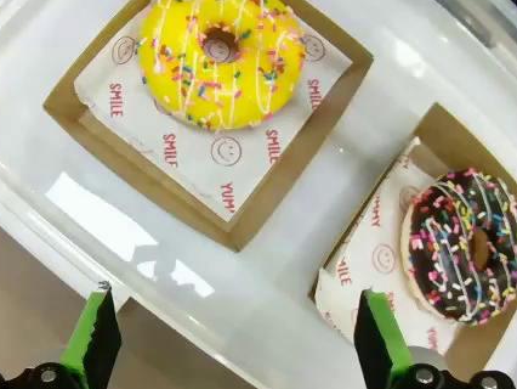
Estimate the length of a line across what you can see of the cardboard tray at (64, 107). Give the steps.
Actual span ≈ 13.5 cm
Opposite edges: (116, 16), (309, 161)
Span in the image = √((309 - 116)² + (161 - 16)²) = 241 px
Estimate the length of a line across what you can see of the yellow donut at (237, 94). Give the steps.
Actual span ≈ 9.1 cm
Opposite edges: (147, 15), (293, 89)
Span in the image = √((293 - 147)² + (89 - 15)²) = 164 px
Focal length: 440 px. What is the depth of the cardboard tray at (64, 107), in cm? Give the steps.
Depth = focal length · actual span / span in the image = 440 · 13.5 / 241 = 24.6 cm
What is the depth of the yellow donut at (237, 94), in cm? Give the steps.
Depth = focal length · actual span / span in the image = 440 · 9.1 / 164 = 24.4 cm
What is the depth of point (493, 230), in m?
0.23
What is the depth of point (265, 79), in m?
0.23
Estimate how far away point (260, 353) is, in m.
0.23
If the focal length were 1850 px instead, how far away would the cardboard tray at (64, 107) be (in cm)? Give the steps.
Depth = focal length · actual span / span in the image = 1850 · 13.5 / 241 = 103.6 cm
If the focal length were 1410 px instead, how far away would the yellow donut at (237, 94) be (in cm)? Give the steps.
Depth = focal length · actual span / span in the image = 1410 · 9.1 / 164 = 78.2 cm
